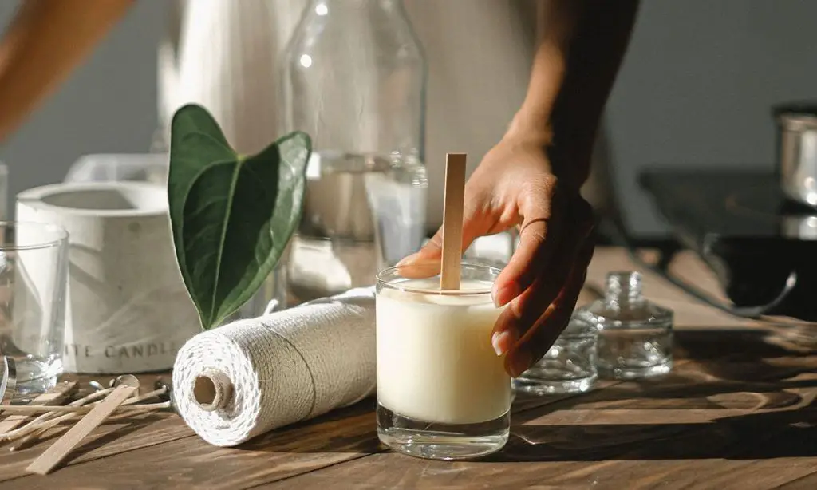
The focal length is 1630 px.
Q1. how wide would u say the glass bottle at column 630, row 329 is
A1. 0.053 metres

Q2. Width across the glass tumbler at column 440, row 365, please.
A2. 0.070 metres

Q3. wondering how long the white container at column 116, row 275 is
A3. 0.127 metres

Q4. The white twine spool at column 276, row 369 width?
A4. 0.065 metres

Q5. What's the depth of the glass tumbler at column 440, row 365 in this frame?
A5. 0.917 metres

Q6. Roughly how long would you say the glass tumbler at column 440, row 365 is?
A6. 0.108 metres

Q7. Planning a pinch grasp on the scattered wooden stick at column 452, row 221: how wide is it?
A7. 0.010 metres

